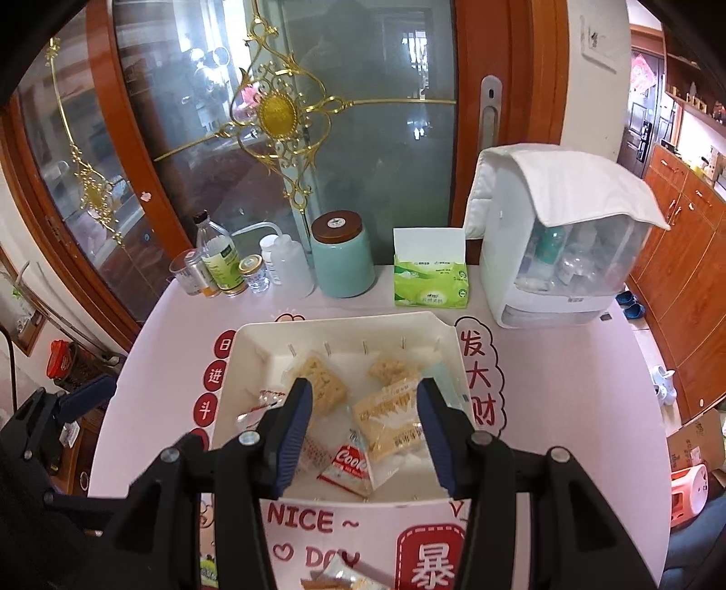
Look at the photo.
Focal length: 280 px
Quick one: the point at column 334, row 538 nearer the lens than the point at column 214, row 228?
Yes
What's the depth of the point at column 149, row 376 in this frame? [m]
Its depth is about 0.437 metres.
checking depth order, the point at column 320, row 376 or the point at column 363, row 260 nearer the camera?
the point at column 320, row 376
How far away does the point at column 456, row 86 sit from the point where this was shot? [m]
Around 0.306 metres.
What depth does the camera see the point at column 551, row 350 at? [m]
Somewhere near 0.395 metres.
